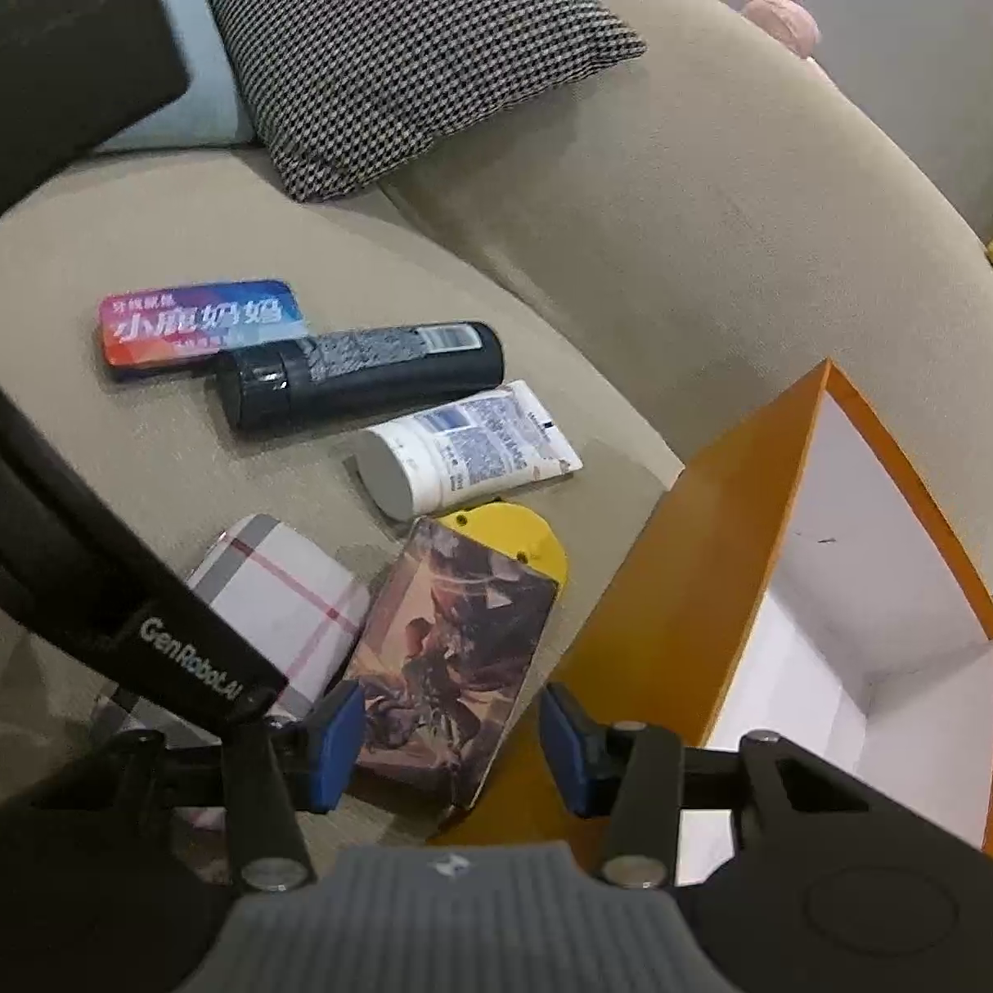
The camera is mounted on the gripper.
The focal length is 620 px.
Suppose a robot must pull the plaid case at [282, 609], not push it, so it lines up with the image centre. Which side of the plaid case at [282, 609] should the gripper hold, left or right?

right

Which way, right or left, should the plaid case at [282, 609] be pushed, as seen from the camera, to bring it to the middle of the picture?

right

